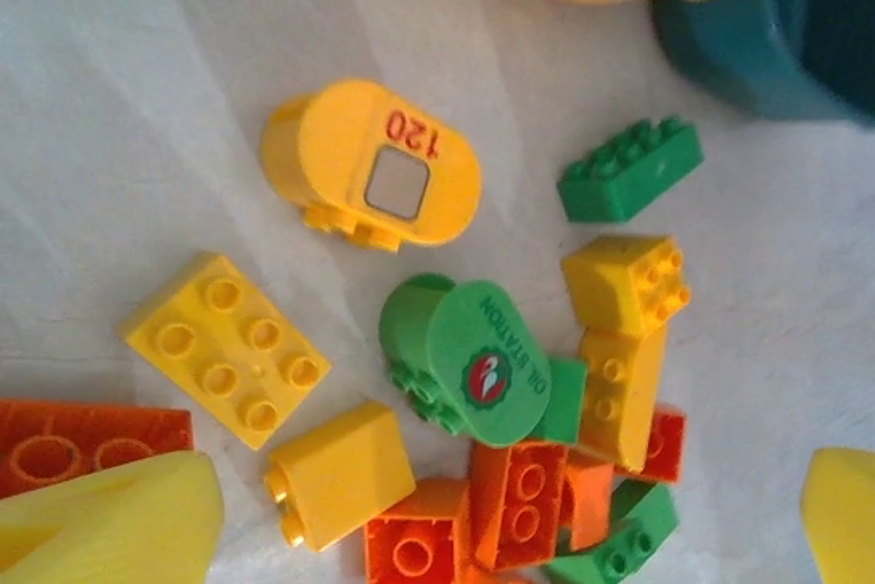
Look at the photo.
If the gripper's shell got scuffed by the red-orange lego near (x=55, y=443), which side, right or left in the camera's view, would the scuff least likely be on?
right

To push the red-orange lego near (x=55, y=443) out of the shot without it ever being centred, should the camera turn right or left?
right

